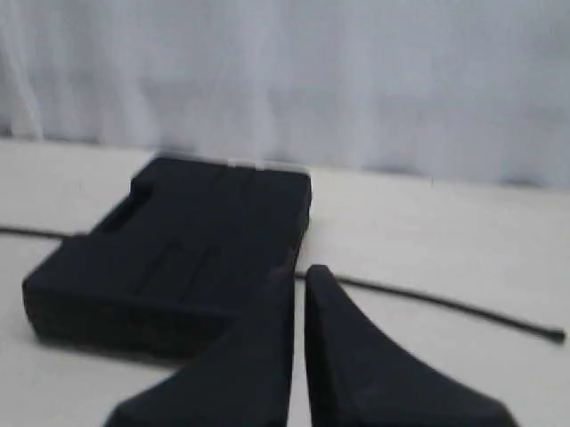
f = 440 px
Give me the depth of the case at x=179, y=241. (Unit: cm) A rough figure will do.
The camera is 40 centimetres from the case at x=179, y=241.
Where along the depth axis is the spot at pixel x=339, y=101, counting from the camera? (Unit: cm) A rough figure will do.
Depth: 64 centimetres.
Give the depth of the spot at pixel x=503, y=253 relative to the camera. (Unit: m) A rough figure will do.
0.51 metres.
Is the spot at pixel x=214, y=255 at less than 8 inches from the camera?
nope
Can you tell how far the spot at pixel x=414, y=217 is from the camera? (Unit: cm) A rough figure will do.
About 57 centimetres from the camera.
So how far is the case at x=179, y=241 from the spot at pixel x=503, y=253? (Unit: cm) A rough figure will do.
~37 centimetres
